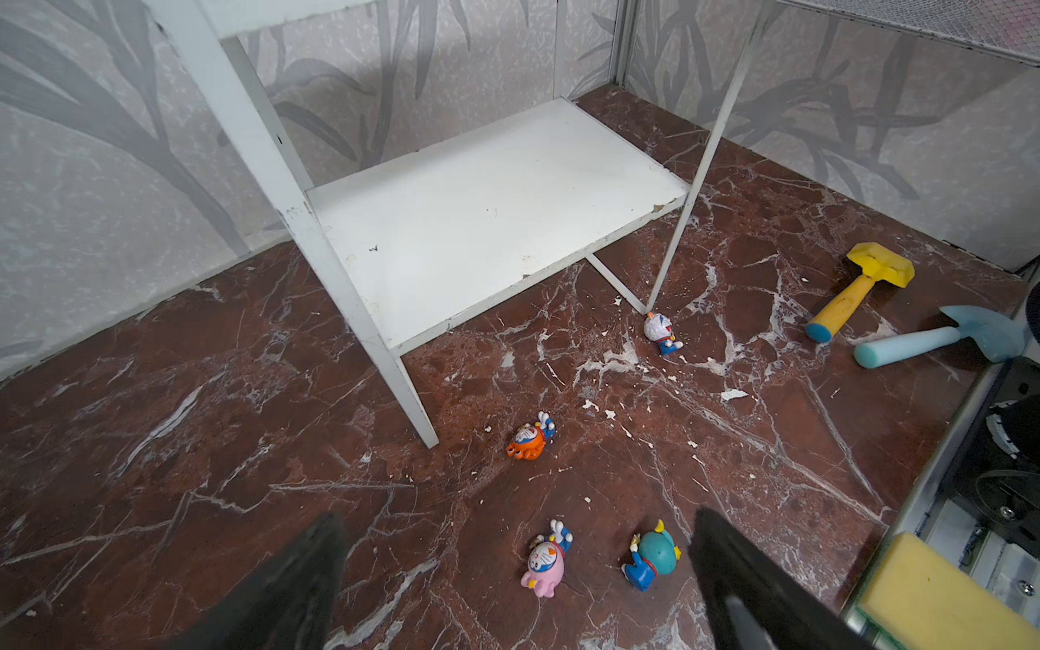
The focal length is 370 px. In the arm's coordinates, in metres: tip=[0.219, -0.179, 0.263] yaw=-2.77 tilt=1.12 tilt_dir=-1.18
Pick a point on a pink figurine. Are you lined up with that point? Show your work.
Pink figurine: at (543, 576)
Going straight down, the gripper lands at: (527, 594)
Gap right in the picture ≈ 0.013 m
Gap up in the picture ≈ 0.010 m
Picture right, in the arm's axes = (cos(yaw), sin(yaw)) = (cos(-2.77), sin(-2.77)) = (-0.932, -0.363)
Picture up, in the arm's axes = (-sin(yaw), cos(yaw)) = (0.363, -0.932)
Move = gap right · picture right + gap up · picture up = 0.013 · (-0.932, -0.363) + 0.010 · (0.363, -0.932) = (-0.008, -0.014) m
Target = tip + move = (0.219, -0.179) + (-0.008, -0.014) = (0.211, -0.193) m
Distance to move = √((-0.008)² + (-0.014)²) = 0.016 m
Lined up (within 0.02 m)? 0.016 < 0.02, so yes
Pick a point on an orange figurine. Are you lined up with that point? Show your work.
Orange figurine: at (525, 448)
Going straight down, the gripper lands at: (527, 594)
Gap right in the picture ≈ 0.002 m
Gap up in the picture ≈ 0.103 m
Picture right, in the arm's axes = (cos(yaw), sin(yaw)) = (cos(-2.77), sin(-2.77)) = (-0.932, -0.363)
Picture up, in the arm's axes = (-sin(yaw), cos(yaw)) = (0.363, -0.932)
Move = gap right · picture right + gap up · picture up = 0.002 · (-0.932, -0.363) + 0.103 · (0.363, -0.932) = (0.036, -0.097) m
Target = tip + move = (0.219, -0.179) + (0.036, -0.097) = (0.255, -0.276) m
Distance to move = √(0.036² + (-0.097)²) = 0.103 m
Lined up (within 0.02 m)? 0.103 ≥ 0.02, so no
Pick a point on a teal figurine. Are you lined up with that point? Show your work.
Teal figurine: at (655, 551)
Going straight down, the gripper lands at: (527, 594)
Gap right in the picture ≈ 0.103 m
Gap up in the picture ≈ 0.024 m
Picture right, in the arm's axes = (cos(yaw), sin(yaw)) = (cos(-2.77), sin(-2.77)) = (-0.932, -0.363)
Picture up, in the arm's axes = (-sin(yaw), cos(yaw)) = (0.363, -0.932)
Move = gap right · picture right + gap up · picture up = 0.103 · (-0.932, -0.363) + 0.024 · (0.363, -0.932) = (-0.087, -0.060) m
Target = tip + move = (0.219, -0.179) + (-0.087, -0.060) = (0.132, -0.239) m
Distance to move = √((-0.087)² + (-0.060)²) = 0.106 m
Lined up (within 0.02 m)? 0.106 ≥ 0.02, so no
